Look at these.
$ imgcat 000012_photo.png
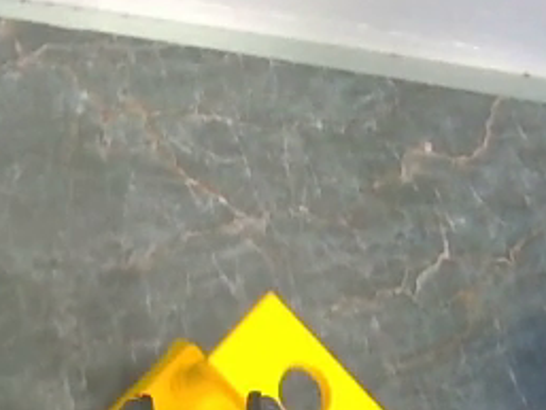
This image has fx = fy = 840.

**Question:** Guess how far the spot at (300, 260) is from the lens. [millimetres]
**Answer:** 431

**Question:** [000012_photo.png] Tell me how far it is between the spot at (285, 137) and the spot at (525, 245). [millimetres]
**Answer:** 166

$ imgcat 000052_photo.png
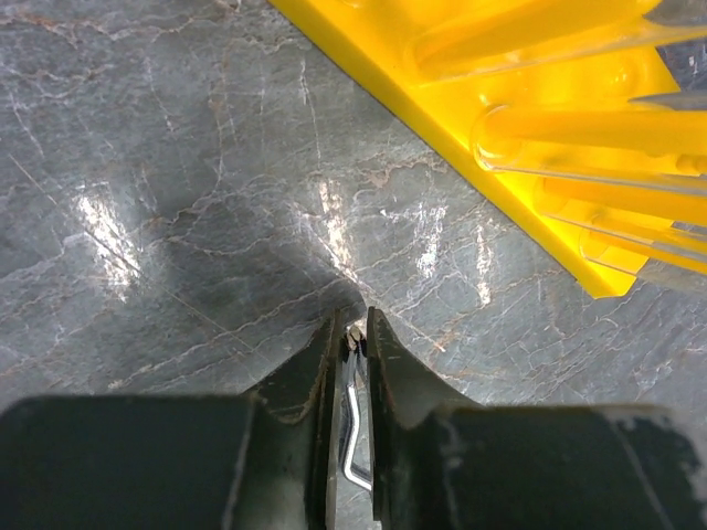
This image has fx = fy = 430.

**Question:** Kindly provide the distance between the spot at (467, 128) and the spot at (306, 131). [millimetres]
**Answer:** 50

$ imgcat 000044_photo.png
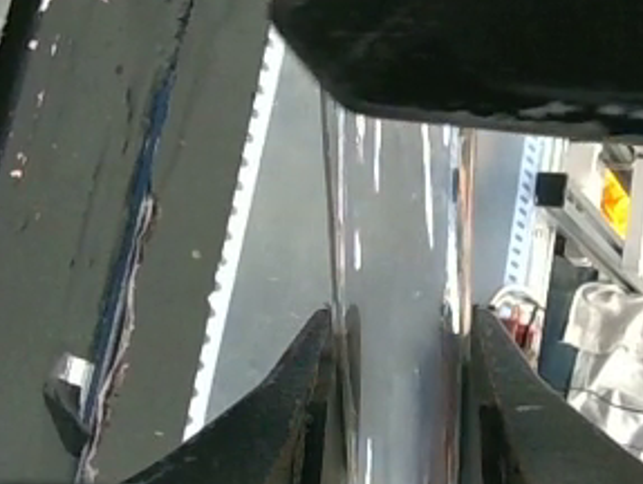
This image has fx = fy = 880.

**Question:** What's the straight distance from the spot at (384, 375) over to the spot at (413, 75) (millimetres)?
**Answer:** 53

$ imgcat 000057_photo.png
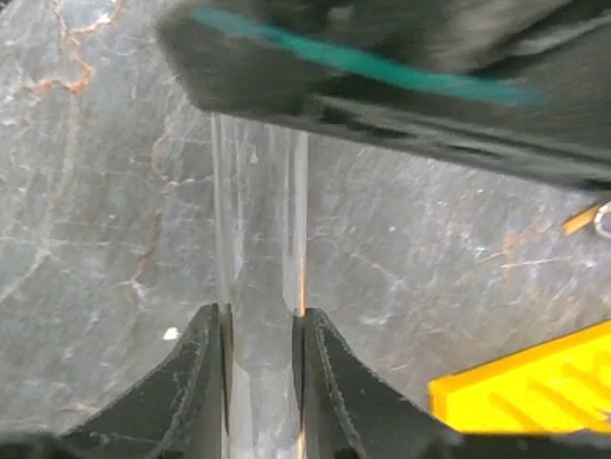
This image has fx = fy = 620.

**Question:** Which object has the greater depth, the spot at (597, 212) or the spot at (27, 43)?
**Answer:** spot at (597, 212)

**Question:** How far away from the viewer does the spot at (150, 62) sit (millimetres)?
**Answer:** 271

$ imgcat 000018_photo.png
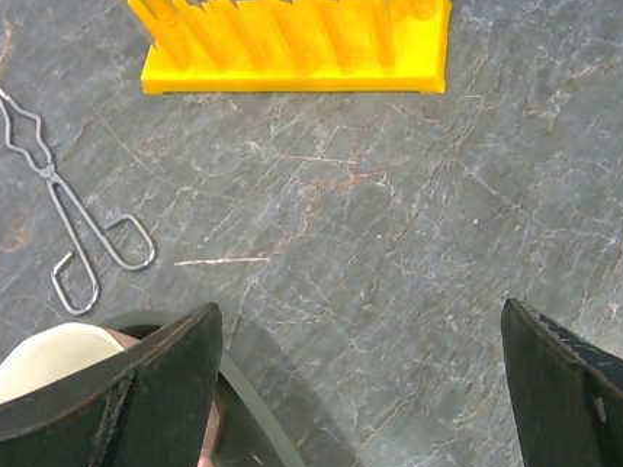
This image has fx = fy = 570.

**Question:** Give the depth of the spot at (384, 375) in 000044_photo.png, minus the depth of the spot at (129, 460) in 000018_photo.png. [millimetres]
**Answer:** 23

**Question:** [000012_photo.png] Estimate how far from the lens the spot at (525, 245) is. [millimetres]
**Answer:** 511

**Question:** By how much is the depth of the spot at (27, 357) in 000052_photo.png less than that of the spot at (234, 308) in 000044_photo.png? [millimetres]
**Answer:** 264

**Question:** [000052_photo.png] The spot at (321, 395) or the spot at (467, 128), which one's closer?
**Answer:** spot at (321, 395)

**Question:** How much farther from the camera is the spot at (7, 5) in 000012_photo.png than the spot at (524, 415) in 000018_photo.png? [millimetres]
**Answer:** 286

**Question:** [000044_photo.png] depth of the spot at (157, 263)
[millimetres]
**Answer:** 339

